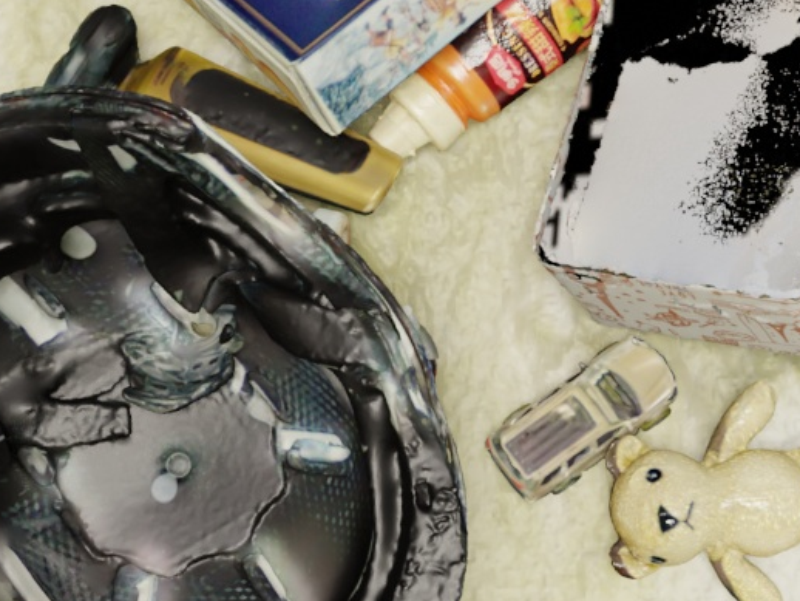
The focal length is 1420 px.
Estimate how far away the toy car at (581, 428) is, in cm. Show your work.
Opposite edges: (502, 474), (666, 360)
True size ≈ 8.9 cm
Apparent size = √((666 − 502)² + (474 − 360)²) = 200 px
Distance from the camera = focal length × true size / apparent size = 1420 × 8.9 / 200 = 63.2 cm
